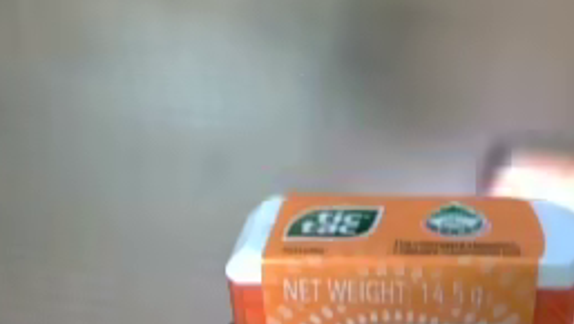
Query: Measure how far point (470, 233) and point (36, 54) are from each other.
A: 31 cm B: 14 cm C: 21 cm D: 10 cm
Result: C: 21 cm
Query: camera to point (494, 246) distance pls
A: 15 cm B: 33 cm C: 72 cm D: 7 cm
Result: D: 7 cm
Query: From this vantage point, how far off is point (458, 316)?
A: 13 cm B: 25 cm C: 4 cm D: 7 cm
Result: D: 7 cm
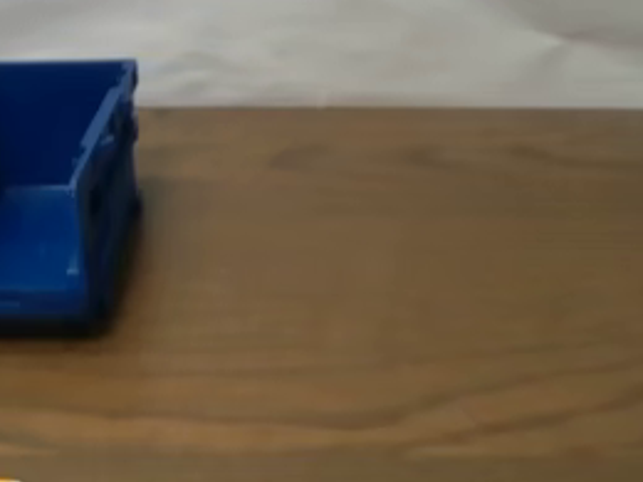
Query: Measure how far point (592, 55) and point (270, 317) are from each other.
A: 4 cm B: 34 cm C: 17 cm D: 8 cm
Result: B: 34 cm
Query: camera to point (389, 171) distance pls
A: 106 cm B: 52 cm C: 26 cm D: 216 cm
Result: B: 52 cm
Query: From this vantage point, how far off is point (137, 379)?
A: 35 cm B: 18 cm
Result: A: 35 cm
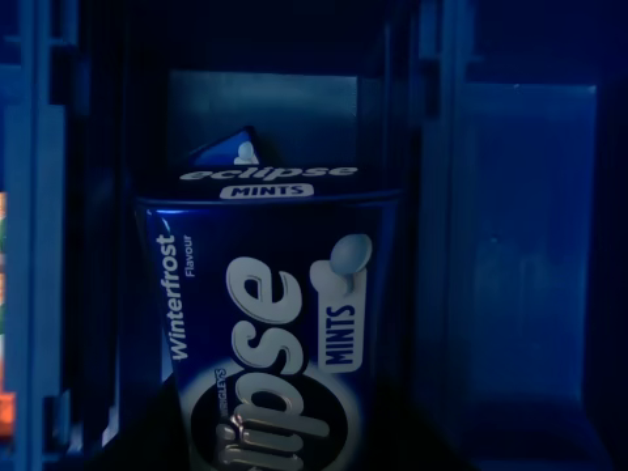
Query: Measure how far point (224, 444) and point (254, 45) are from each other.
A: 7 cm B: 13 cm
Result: B: 13 cm
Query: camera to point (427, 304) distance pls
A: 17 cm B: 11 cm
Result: B: 11 cm
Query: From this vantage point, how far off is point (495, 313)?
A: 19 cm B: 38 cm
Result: A: 19 cm
